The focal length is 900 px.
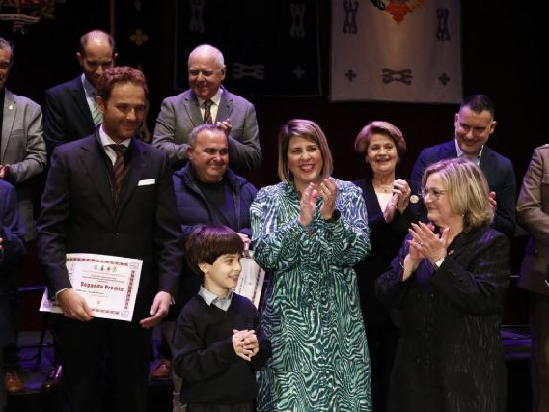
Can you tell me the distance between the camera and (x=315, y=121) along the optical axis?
7708mm

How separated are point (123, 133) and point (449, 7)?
442 cm

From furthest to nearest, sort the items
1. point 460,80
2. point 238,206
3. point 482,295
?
point 460,80
point 238,206
point 482,295

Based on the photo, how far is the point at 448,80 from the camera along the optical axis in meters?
7.74

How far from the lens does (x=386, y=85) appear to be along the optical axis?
25.0 ft

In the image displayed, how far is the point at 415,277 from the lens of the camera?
3901 mm

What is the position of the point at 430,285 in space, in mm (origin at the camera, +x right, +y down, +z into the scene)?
(668, 338, 3842)

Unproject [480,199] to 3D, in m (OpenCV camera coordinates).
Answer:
(0.88, -0.03, 3.81)

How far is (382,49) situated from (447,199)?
155 inches

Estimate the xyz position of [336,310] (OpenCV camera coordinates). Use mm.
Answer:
(283, 477, 4119)

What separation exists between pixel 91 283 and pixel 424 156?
7.20 ft

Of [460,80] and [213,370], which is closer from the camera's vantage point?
[213,370]

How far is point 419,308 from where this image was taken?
3.86m

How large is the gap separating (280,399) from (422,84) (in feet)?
14.2

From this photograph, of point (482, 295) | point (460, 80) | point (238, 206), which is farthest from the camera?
point (460, 80)

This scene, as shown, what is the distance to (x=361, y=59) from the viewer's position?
24.7 ft

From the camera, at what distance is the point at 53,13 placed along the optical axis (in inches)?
264

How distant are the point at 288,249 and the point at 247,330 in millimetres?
455

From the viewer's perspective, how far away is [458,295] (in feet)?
11.9

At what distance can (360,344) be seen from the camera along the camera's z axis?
4145 mm

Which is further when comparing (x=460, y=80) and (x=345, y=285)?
(x=460, y=80)

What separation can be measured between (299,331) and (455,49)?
4390 millimetres

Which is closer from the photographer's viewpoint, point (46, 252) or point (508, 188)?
point (46, 252)
